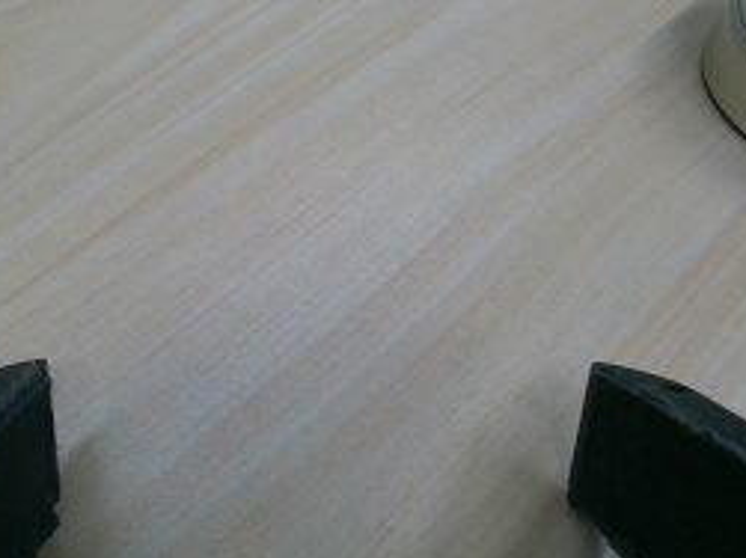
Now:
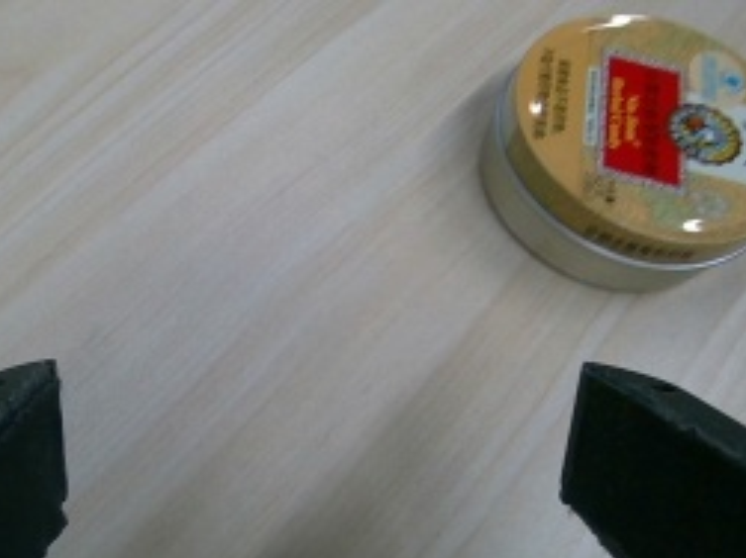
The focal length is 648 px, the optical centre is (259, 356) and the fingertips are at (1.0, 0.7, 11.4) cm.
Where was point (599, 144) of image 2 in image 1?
out of view
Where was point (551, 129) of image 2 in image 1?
out of view
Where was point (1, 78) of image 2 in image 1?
out of view
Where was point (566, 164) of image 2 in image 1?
out of view
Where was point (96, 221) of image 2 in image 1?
[270, 117]
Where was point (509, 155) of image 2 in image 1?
out of view
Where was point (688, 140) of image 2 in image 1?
out of view
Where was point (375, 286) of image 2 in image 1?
[593, 191]
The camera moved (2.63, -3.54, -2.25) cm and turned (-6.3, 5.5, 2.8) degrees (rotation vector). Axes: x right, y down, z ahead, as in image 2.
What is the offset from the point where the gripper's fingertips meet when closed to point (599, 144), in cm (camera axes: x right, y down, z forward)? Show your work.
In image 1: out of view, so can't triangulate
Depth by eye ≈ 14.9 cm
Right of the camera = (x - centre x) * depth / focal length = (599 - 259) * 14.9 / 648 = 7.8 cm
Down from the camera = (y - centre y) * depth / focal length = (144 - 356) * 14.9 / 648 = -4.9 cm
From the fingertips = (right, down, depth) - fingertips = (7.8, -4.9, 14.9) - (1.0, 0.7, 11.4) = (6.8, -5.6, 3.5) cm
Between the fingers? no
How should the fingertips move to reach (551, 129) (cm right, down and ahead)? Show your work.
In image 1: out of view, so can't triangulate
Depth by eye ≈ 15.0 cm
Right of the camera = (x - centre x) * depth / focal length = (551 - 259) * 15.0 / 648 = 6.8 cm
Down from the camera = (y - centre y) * depth / focal length = (129 - 356) * 15.0 / 648 = -5.3 cm
From the fingertips = (right, down, depth) - fingertips = (6.8, -5.3, 15.0) - (1.0, 0.7, 11.4) = (5.8, -6.0, 3.6) cm
Between the fingers? no
